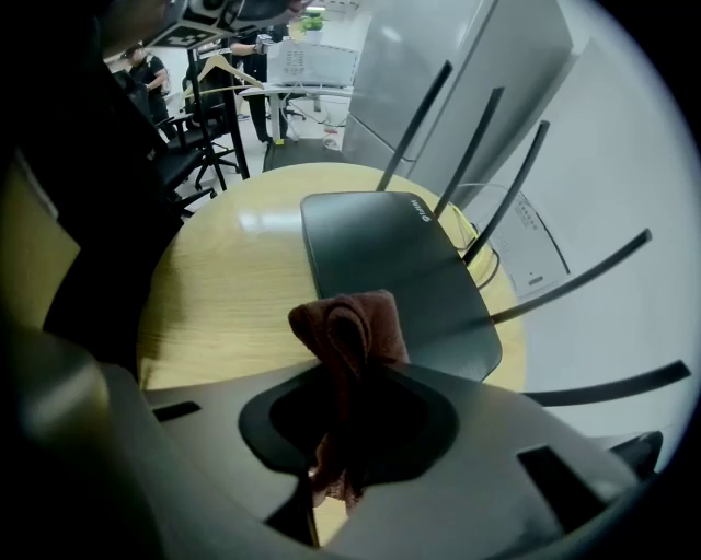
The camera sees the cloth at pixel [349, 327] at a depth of 3.7in.
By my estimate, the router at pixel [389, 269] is 6.3in from the camera.
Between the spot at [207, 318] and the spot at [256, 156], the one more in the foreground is the spot at [207, 318].
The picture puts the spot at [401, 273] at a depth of 6.3in.
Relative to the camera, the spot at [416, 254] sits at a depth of 6.9in.
